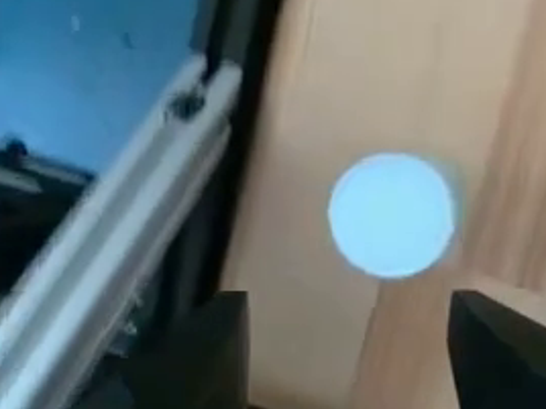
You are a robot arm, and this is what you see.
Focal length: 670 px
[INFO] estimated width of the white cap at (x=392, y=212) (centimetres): 2.7
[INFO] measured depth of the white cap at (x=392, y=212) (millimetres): 139
